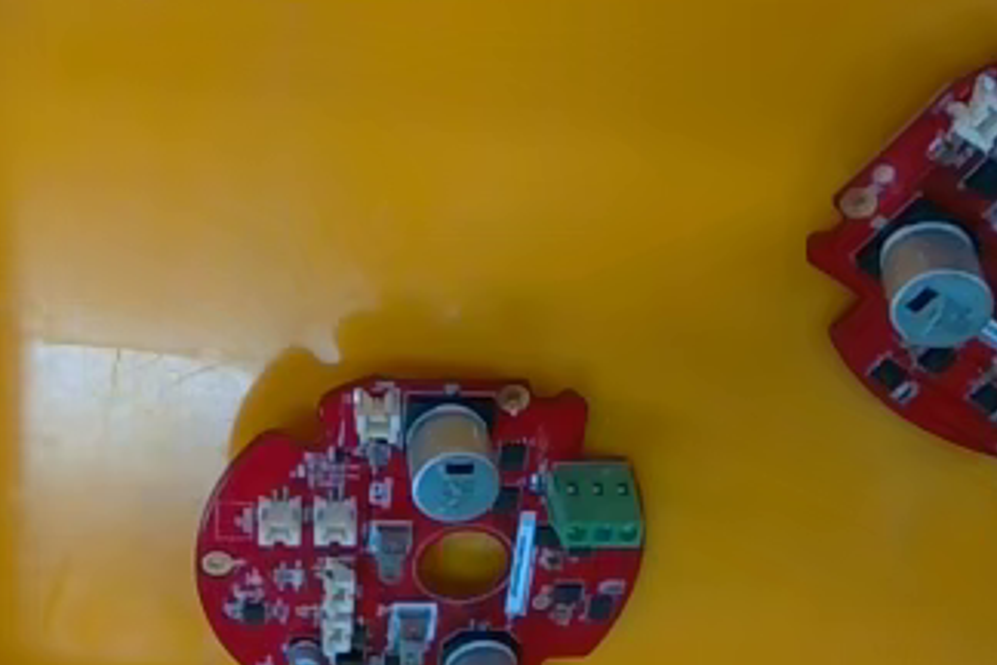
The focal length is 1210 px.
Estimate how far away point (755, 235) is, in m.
0.220
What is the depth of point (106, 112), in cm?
22.0
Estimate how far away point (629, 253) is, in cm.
22.4
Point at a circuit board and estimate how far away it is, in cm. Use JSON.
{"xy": [343, 564], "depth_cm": 24.3}
